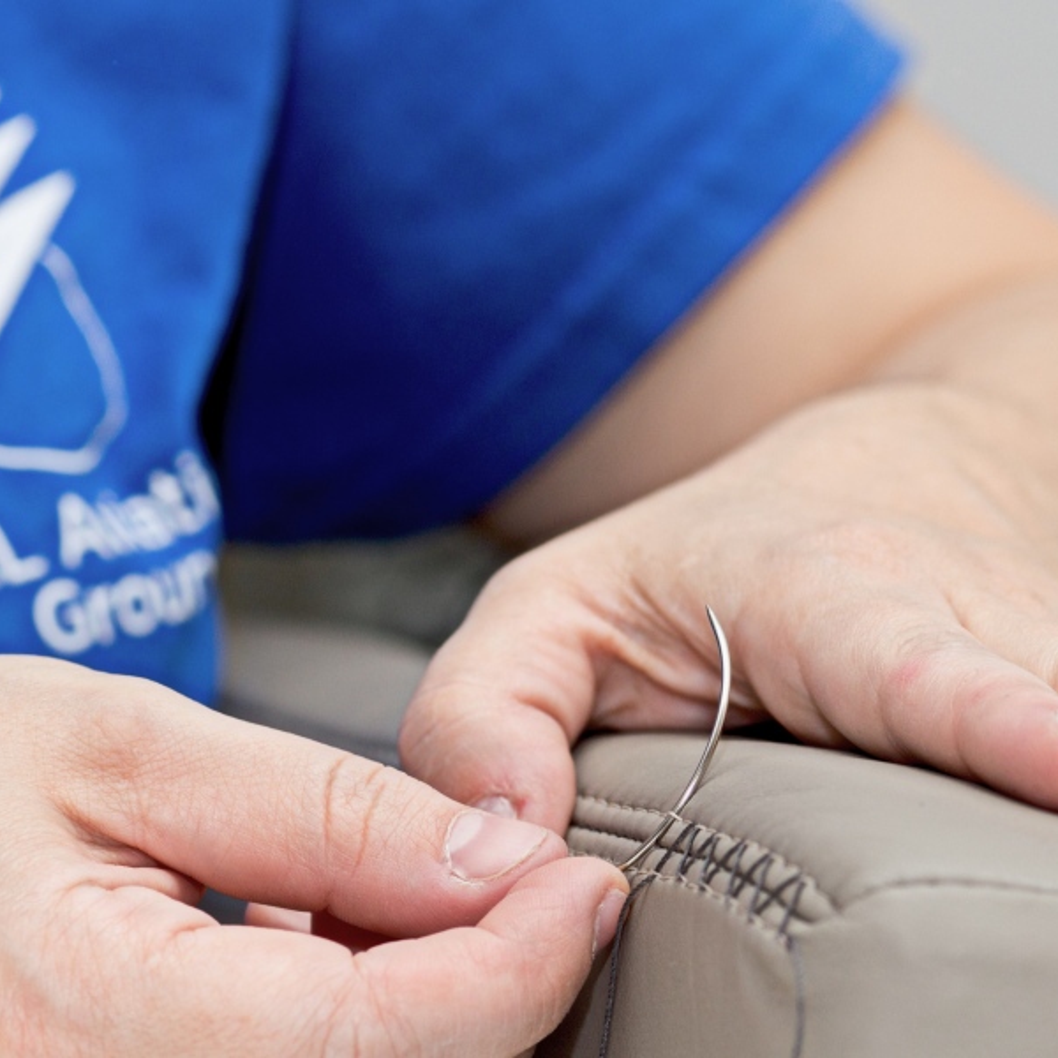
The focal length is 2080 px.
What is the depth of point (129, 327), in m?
0.427
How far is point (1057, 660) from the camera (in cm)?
28.5
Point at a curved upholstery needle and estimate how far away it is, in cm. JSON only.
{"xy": [700, 759], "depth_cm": 29.5}
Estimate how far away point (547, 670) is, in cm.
32.3
